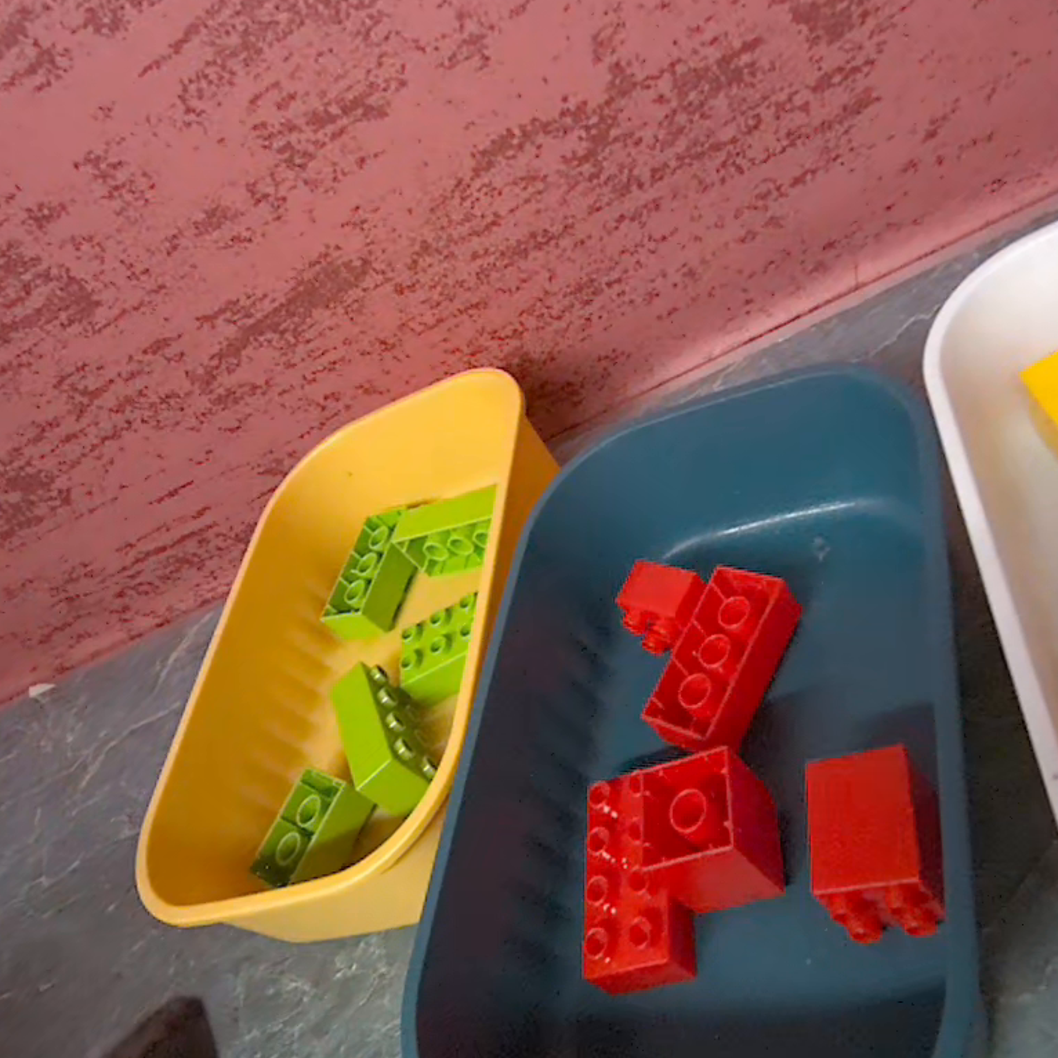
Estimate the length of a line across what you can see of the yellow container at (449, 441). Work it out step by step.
True size: about 24.9 cm
Edge pixels: (262, 932), (429, 387)
Apparent size = sqrt((429 - 262)^2 + (932 - 387)^2) = 570 px
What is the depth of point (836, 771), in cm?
28.2
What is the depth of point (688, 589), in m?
0.356
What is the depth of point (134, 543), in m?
0.591
